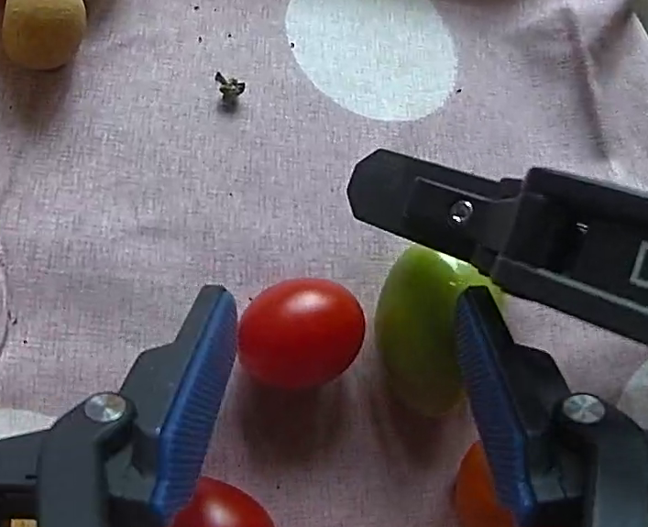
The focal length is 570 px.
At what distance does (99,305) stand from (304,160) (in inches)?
2.85

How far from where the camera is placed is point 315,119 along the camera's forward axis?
0.169 metres

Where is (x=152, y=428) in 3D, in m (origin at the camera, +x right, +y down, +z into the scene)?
(-0.026, 0.026, 0.082)

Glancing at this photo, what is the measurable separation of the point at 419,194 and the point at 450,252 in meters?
0.014

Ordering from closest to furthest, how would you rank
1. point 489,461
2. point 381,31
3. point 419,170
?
point 489,461, point 419,170, point 381,31

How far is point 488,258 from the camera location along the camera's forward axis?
4.08 inches

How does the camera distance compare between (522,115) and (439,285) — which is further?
(522,115)

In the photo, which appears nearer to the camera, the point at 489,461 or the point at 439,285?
the point at 489,461

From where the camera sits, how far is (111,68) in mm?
150

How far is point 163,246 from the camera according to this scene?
0.142m

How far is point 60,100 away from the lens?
0.141 meters

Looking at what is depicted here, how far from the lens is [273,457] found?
13.5 cm

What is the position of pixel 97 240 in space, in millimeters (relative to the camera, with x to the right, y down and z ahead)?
(-57, -4, 135)

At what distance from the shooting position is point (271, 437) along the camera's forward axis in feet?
0.448

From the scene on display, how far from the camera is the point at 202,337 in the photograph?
106 millimetres

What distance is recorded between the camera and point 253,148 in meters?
0.159

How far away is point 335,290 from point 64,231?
0.228 ft

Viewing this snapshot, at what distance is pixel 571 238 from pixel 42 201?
0.123 m

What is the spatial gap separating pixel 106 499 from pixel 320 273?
9.5 cm

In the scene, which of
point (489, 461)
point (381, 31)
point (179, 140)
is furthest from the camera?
point (381, 31)

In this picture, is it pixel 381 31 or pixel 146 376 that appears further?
pixel 381 31

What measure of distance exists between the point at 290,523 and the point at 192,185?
9.2 cm

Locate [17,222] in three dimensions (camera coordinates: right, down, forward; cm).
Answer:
(-7.8, -0.7, 12.8)
